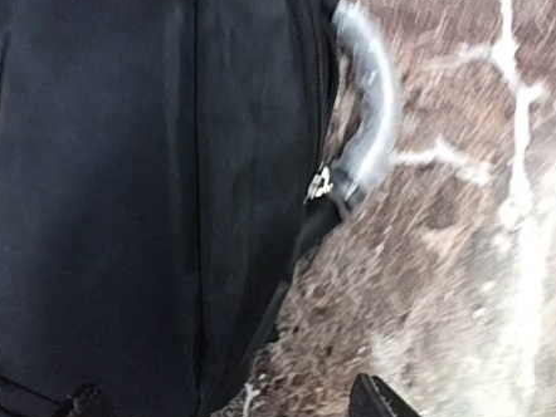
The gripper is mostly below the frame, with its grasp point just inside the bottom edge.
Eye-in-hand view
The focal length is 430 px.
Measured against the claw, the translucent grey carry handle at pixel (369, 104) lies right.
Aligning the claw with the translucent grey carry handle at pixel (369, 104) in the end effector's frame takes 0.07 m to the right and 0.04 m up.
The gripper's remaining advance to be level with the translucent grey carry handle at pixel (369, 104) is 0.13 m.
